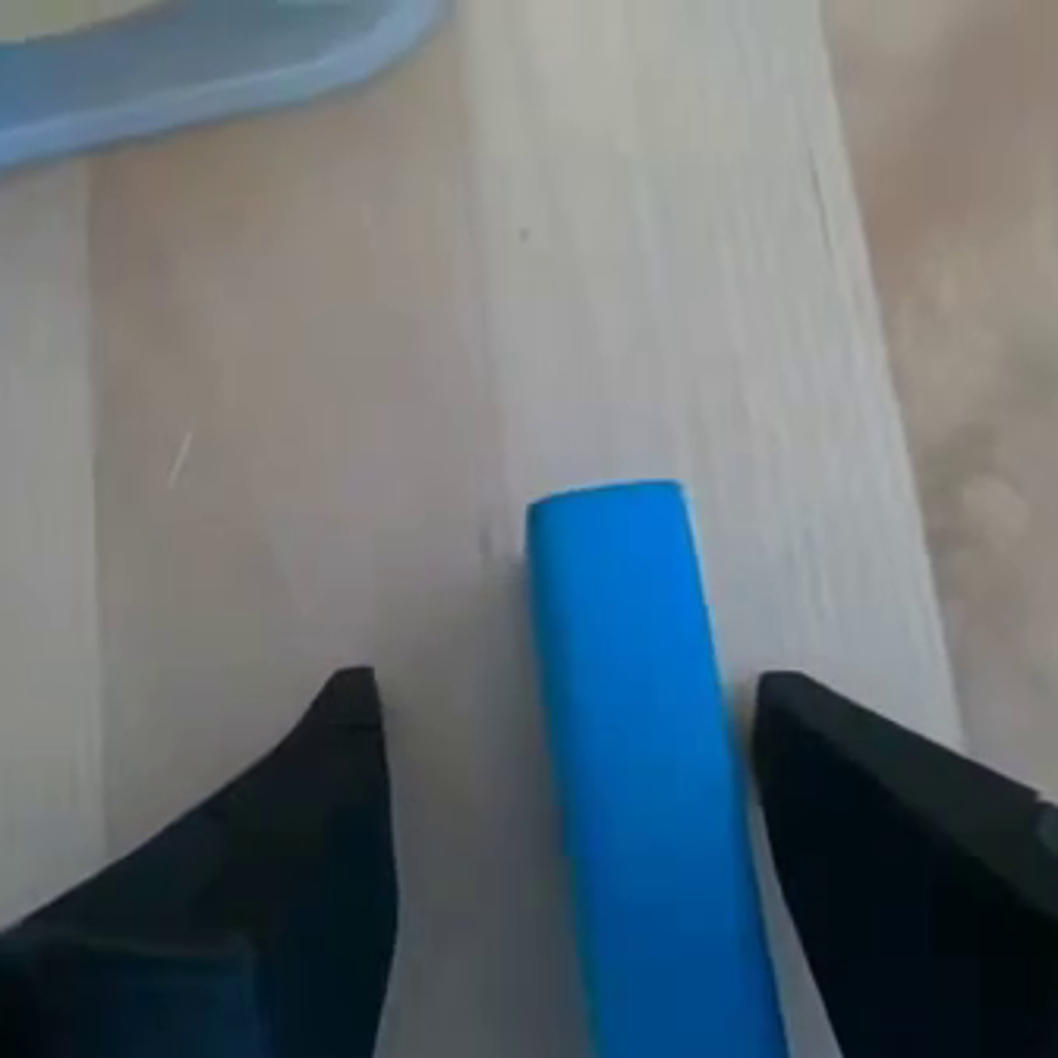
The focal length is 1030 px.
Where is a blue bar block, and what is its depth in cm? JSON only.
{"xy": [669, 911], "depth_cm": 8.8}
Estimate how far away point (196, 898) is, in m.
0.06
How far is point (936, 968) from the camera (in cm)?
7.1
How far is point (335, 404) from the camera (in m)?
0.12
